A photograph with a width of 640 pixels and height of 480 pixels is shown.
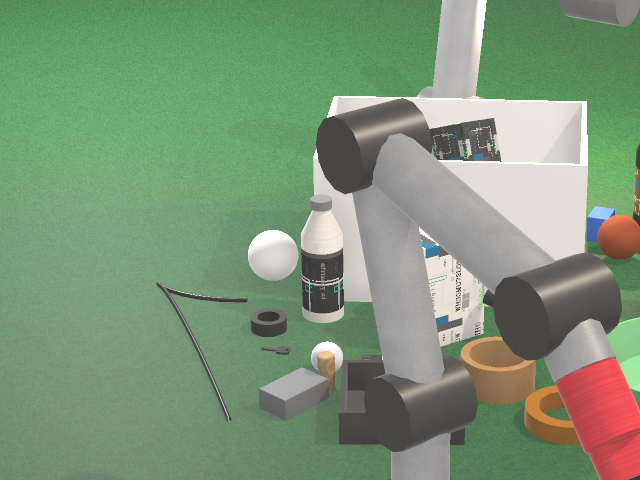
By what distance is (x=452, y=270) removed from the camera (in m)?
2.499

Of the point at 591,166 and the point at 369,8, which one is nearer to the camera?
the point at 591,166

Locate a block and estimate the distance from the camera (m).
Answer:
(293, 393), 2.362 m

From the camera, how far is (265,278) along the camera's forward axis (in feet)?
8.928

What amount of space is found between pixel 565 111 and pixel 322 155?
0.848 metres

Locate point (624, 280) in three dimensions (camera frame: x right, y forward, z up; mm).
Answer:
(446, 2719, -59)

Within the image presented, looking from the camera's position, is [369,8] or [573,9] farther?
[369,8]

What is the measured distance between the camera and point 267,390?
2371 millimetres

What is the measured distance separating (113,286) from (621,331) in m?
0.751

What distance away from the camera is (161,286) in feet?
8.910

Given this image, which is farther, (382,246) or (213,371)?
(213,371)

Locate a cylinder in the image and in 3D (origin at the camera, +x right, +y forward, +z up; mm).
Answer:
[327, 368], at (10, 2400, -166)

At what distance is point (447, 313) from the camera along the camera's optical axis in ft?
8.271

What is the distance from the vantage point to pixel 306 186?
3073mm

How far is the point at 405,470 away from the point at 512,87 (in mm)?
1552

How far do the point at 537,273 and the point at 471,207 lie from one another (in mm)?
122

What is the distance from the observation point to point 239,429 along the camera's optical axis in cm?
234.0

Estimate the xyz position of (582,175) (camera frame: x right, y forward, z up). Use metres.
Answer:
(0.361, 2.550, 0.089)

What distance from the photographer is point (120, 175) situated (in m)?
3.133
